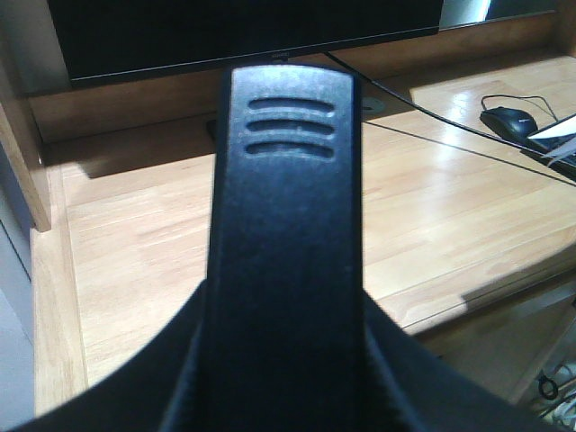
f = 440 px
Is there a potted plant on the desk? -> No, there is no potted plant on the desk.
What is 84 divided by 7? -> 12
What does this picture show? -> A dark gripper part with three slots near its tip extends over a light wooden desk that has a black screen at the back and a black mouse to the right.
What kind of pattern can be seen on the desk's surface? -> Light wood grain
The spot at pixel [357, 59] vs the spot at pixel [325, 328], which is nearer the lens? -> The spot at pixel [325, 328].
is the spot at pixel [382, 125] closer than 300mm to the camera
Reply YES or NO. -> NO.
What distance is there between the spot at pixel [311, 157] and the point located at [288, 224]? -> 15mm.
